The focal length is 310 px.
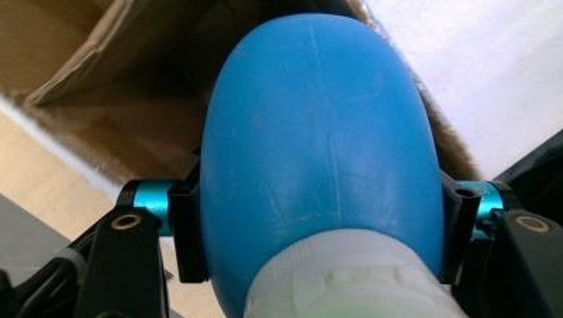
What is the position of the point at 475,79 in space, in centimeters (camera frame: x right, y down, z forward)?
(17.4, -7.1, 27.1)

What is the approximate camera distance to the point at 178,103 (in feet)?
0.651

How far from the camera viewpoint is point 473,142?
0.293 meters

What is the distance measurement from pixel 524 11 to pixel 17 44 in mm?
342

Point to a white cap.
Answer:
(348, 280)

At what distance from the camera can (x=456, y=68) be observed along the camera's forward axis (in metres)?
0.266

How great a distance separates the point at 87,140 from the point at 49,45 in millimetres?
59

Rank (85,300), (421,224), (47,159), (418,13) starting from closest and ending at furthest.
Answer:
(85,300) < (421,224) < (418,13) < (47,159)

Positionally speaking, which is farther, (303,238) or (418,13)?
(418,13)

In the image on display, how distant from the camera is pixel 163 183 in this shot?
0.086m

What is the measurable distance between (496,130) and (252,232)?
0.310 m

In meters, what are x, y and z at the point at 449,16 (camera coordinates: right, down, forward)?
(0.139, -0.118, 0.250)

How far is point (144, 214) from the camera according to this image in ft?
0.245

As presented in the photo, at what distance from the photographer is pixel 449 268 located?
0.085m

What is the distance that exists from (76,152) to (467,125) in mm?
309

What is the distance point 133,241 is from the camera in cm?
6.6

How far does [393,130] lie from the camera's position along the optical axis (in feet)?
0.242

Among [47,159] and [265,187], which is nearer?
[265,187]
